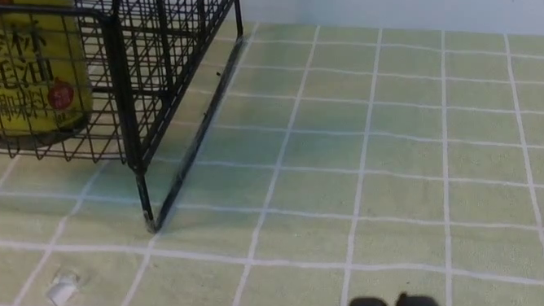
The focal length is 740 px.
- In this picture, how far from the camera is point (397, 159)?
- About 44.0 cm
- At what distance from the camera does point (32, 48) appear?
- About 39.2 cm
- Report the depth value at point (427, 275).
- About 35.5 cm
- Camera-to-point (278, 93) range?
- About 50.9 cm
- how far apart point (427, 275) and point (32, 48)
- About 22.8 cm
